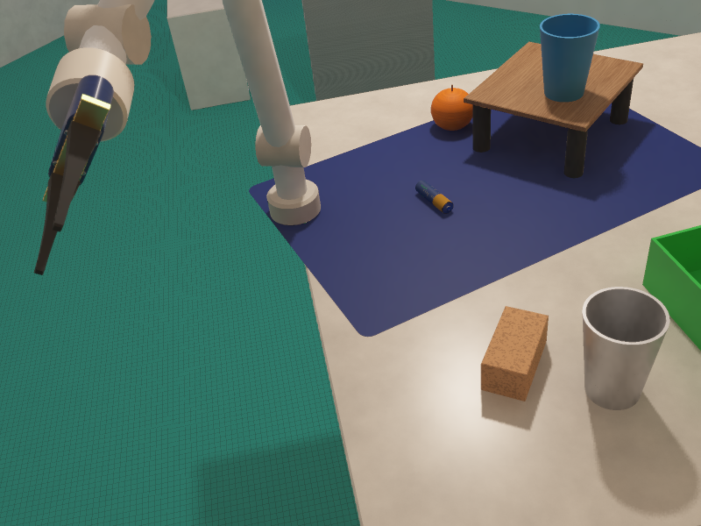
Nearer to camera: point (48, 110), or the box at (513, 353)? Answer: point (48, 110)
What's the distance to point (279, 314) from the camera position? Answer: 2.112 metres
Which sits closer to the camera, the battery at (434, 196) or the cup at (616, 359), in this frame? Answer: the cup
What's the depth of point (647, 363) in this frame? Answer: 0.704 metres
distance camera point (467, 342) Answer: 0.843 metres
